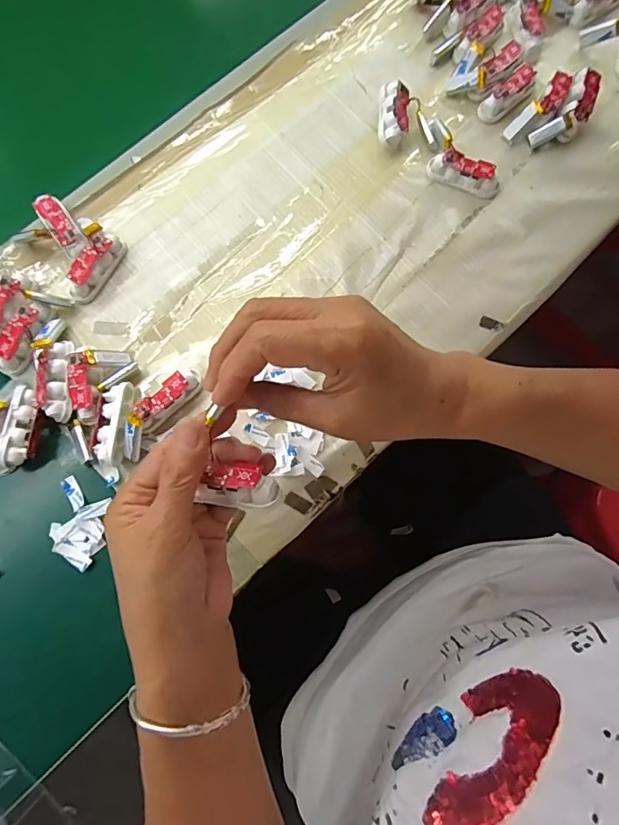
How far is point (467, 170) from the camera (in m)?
0.393
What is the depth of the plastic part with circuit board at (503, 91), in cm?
41.7
